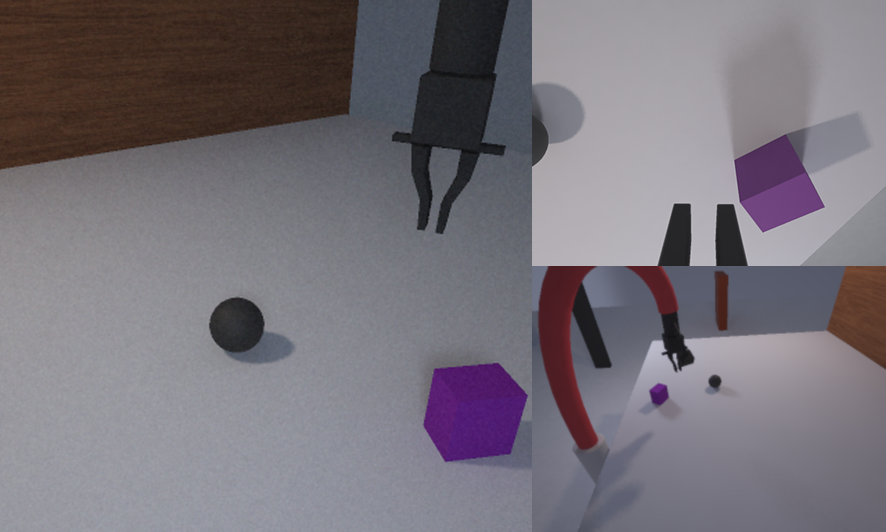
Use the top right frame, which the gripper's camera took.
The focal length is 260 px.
**Question:** Along the viewing direction, how far away is the spot at pixel <880, 215> (cm)? Digits only.
**Answer:** 116.3

**Question:** How far away does the block at pixel <775, 185> sit from the point where this was shot (cm)? Digits only.
**Answer:** 20.8

**Question:** Answer this for the image: the spot at pixel <782, 127> closer to the camera than the spot at pixel <787, 13>? Reply YES or NO.
**Answer:** NO.

**Question:** What's the extra depth of the spot at pixel <639, 158> beyond the spot at pixel <633, 23> (cm)? Digits only.
**Answer:** 6.2

**Question:** Calculate the distance from the spot at pixel <787, 13> to the block at pixel <775, 185>. Answer in cm. Digits only.
**Answer:** 13.5

**Question:** Report the depth value at the spot at pixel <853, 180>. Answer in cm. Digits only.
**Answer:** 28.1

